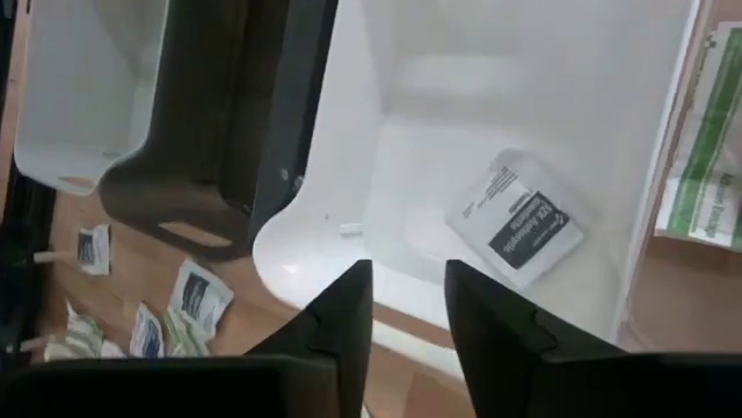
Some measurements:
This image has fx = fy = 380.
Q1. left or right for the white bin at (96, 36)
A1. My answer: left.

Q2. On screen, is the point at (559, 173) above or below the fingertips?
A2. The point at (559, 173) appears above the fingertips in the picture.

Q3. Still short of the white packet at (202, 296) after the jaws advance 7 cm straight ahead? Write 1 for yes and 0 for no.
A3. 1

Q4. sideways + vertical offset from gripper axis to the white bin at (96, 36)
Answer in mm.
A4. It's 253 mm left and 83 mm up in the gripper's frame.

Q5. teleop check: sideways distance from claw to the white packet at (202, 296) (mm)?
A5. It's 150 mm left.

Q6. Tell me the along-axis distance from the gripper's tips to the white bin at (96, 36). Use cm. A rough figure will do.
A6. Roughly 26 cm ahead of the tips.

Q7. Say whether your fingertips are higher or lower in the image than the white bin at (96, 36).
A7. In the image, the fingertips appear lower than the white bin at (96, 36).

